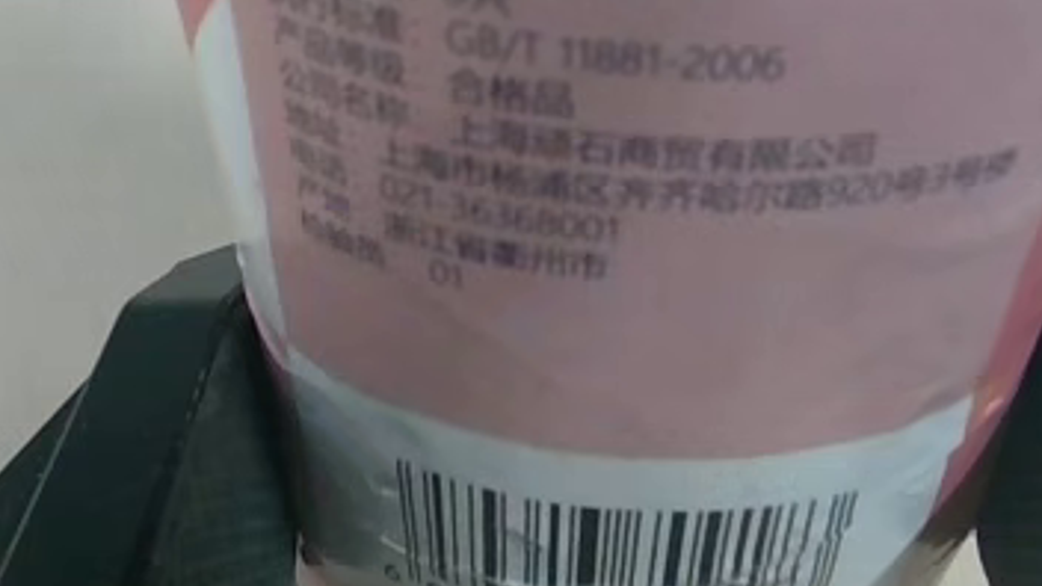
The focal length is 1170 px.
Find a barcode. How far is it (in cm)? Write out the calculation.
Location: (552, 557)
Edge pixels: (404, 535), (835, 566)
Apparent span = sqrt((835 - 404)^2 + (566 - 535)^2) = 432 px
Physical span: about 2.6 cm
Depth = focal length * physical span / apparent span = 1170 * 2.6 / 432 = 7.0 cm
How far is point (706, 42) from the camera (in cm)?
5.1
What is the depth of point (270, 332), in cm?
7.0
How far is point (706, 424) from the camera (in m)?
0.059
